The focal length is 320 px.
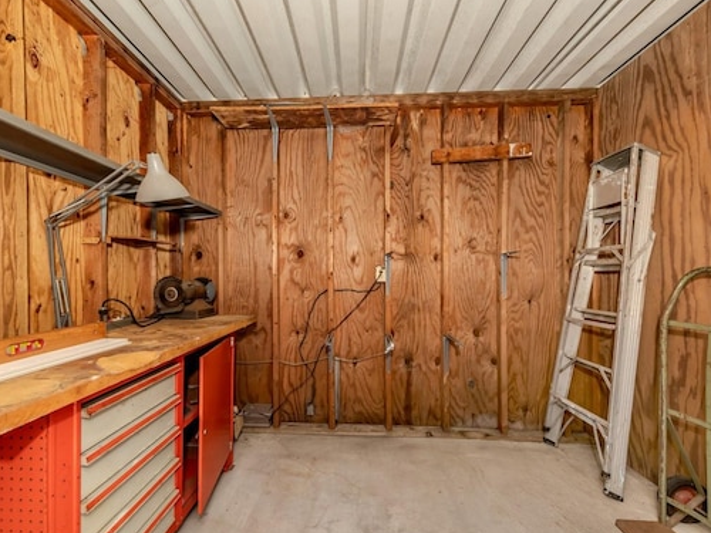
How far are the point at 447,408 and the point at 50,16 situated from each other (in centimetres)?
337

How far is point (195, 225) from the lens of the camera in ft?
8.47

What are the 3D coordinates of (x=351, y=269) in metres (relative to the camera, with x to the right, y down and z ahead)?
(-0.04, 0.03, 2.59)

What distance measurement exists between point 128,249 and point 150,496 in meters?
1.52

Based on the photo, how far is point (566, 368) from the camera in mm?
2374

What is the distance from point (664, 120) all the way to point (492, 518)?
7.89ft

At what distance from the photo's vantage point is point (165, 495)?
1.29 metres

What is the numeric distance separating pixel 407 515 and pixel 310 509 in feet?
1.63

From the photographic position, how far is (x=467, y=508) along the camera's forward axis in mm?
1691

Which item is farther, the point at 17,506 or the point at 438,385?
the point at 438,385

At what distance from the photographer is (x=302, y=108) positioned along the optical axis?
2353 mm

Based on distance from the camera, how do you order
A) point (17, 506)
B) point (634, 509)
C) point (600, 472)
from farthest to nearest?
point (600, 472)
point (634, 509)
point (17, 506)

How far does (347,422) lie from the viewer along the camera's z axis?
2.57m

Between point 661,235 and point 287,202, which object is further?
point 287,202

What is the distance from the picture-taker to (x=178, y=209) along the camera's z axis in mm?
2219

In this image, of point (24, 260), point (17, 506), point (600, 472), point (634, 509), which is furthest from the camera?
point (600, 472)

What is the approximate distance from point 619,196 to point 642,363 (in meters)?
1.04

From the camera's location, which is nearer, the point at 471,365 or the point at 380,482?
the point at 380,482

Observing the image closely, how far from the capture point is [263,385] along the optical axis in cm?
259

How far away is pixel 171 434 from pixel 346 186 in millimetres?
1996

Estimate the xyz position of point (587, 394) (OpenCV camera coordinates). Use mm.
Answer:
(1728, 969, 2497)

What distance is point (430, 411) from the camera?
2565 millimetres

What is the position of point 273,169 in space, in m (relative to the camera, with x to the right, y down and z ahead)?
(-0.66, -0.76, 2.55)
